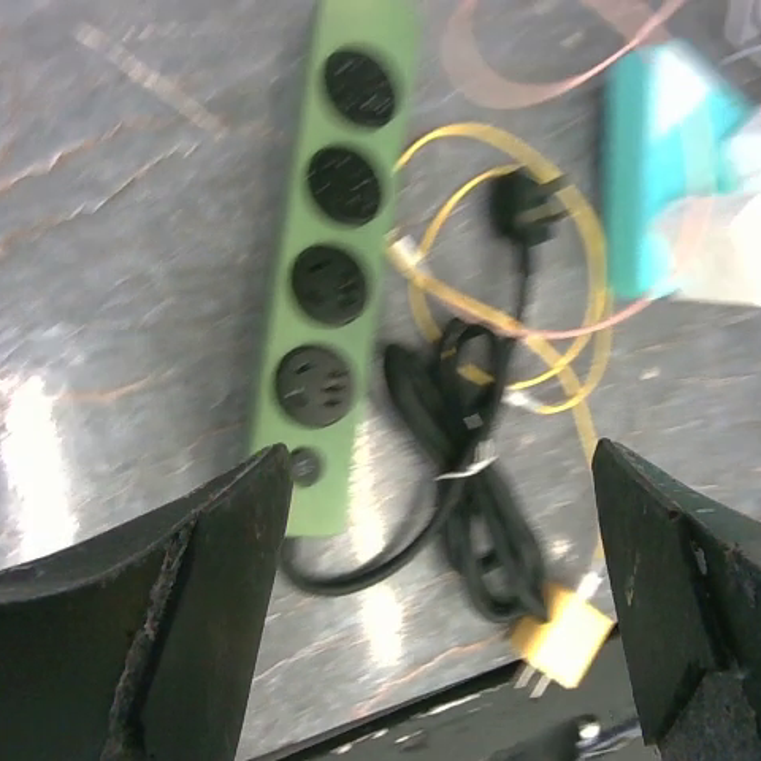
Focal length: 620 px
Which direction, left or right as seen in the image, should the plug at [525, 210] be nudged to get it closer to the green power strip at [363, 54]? left
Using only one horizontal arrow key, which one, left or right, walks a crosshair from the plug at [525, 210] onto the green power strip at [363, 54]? left
